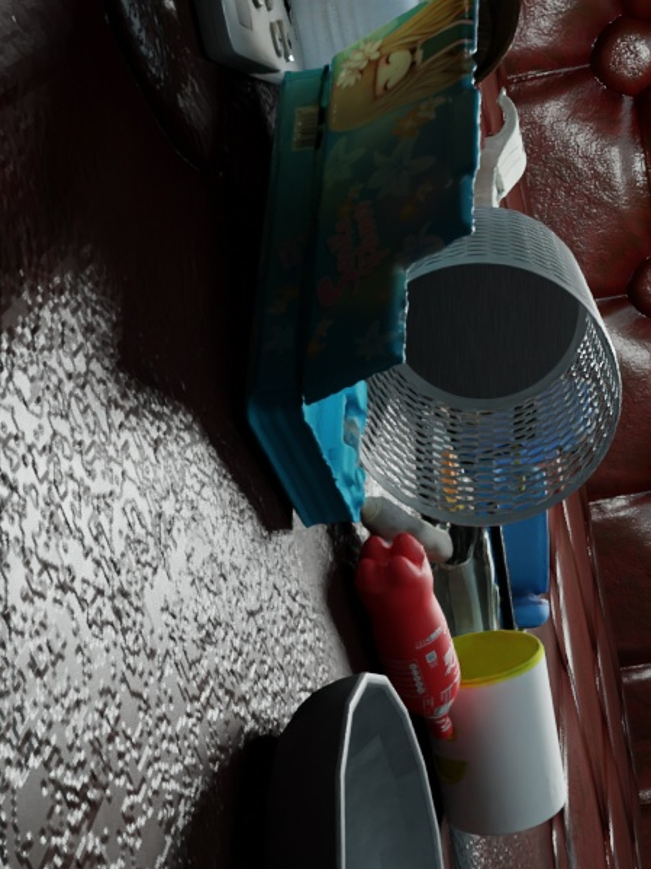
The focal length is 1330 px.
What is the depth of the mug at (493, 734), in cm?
84.2
